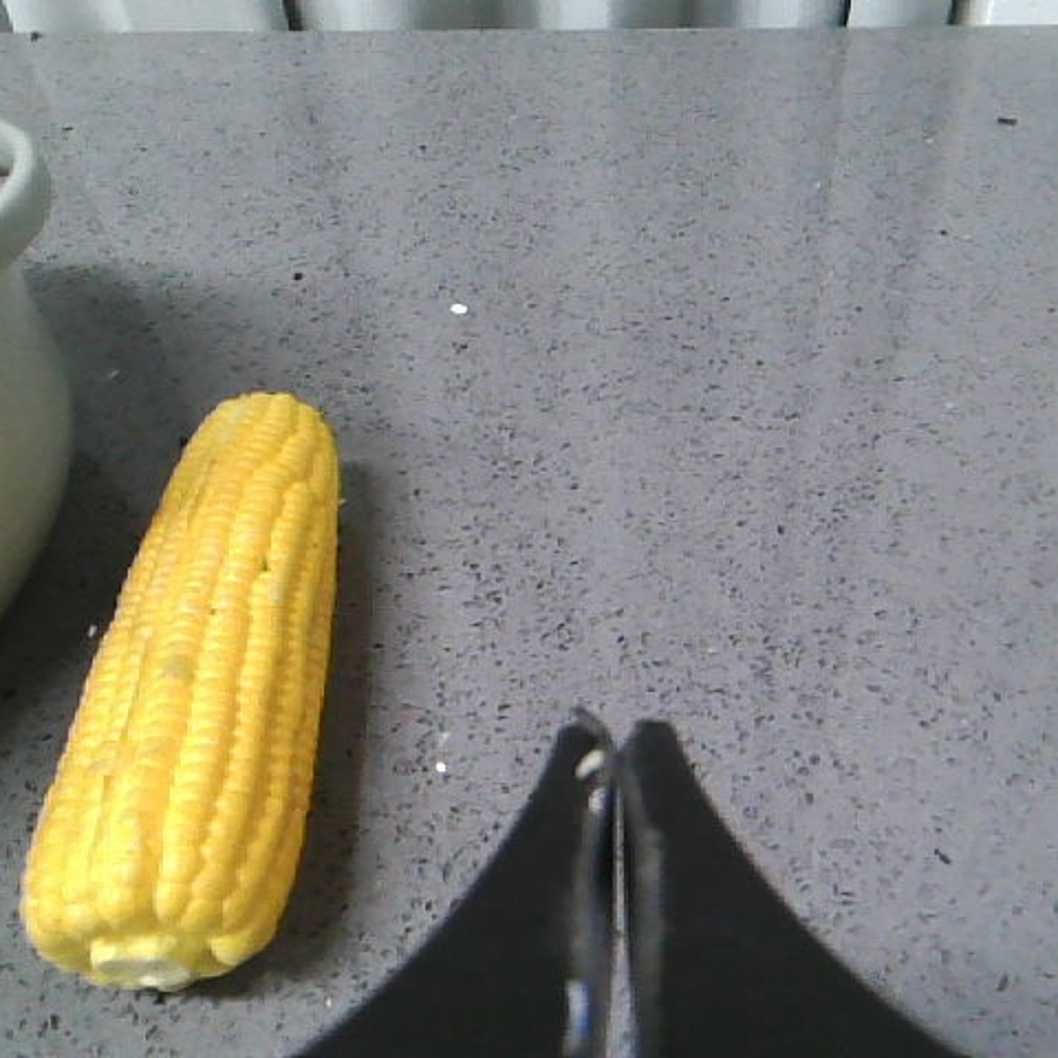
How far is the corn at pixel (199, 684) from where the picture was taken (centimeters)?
23 cm
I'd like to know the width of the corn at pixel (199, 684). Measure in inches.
2 in
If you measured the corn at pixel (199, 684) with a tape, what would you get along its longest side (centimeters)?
15 cm
